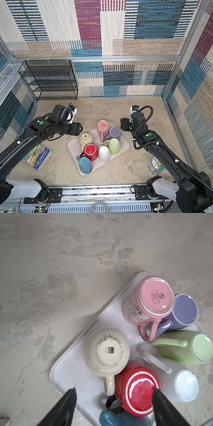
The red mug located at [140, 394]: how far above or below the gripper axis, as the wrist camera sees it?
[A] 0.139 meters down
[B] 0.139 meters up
A
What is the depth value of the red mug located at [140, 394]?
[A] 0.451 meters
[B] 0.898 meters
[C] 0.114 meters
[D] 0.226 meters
D
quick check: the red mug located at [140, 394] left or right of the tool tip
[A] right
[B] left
A
